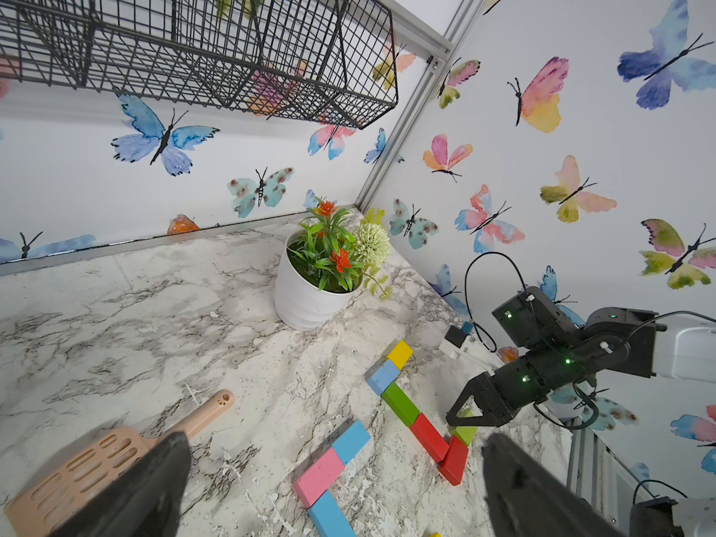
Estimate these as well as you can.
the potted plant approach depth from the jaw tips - 30 cm
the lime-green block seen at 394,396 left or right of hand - right
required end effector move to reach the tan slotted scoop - left by 24 cm / down by 18 cm / forward by 8 cm
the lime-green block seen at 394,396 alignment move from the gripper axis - right by 9 cm / down by 29 cm
